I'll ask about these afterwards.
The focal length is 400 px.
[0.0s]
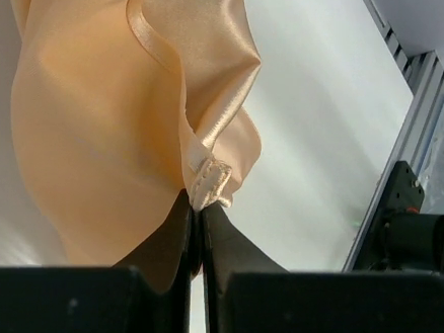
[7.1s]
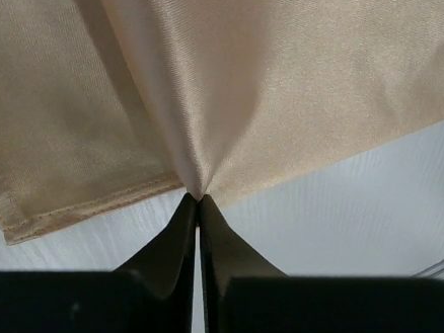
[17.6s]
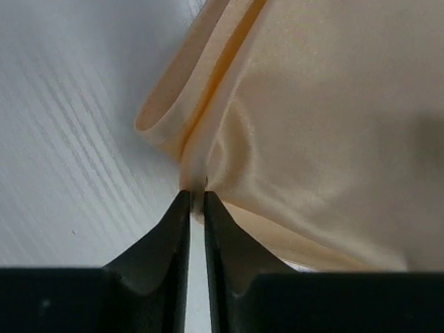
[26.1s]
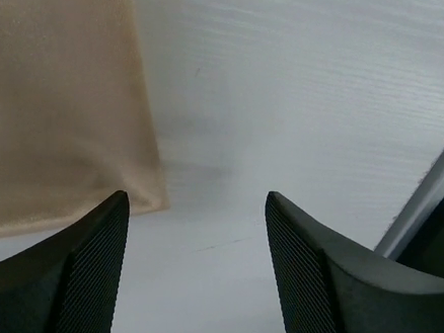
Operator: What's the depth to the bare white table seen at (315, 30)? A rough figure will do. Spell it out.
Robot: one hundred forty-three millimetres
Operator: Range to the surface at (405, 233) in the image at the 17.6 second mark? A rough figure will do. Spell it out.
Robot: one hundred ninety-seven millimetres
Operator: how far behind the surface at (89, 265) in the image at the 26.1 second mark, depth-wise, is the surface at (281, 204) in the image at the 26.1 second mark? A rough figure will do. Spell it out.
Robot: thirty-eight millimetres
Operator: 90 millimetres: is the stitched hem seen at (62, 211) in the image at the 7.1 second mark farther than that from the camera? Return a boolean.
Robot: true
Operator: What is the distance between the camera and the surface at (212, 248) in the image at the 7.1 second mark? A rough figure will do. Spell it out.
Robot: ninety-three millimetres
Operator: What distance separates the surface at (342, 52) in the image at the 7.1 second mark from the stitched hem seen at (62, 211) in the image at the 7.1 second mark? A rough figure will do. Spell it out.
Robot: one hundred twenty-three millimetres
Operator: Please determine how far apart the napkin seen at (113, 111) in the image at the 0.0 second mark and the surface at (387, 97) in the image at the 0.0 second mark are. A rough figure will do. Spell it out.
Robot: four hundred forty-one millimetres
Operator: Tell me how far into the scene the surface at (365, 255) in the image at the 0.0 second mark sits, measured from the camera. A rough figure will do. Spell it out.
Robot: four hundred forty-six millimetres
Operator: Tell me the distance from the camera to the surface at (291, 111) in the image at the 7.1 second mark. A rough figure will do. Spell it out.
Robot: one hundred sixty-four millimetres
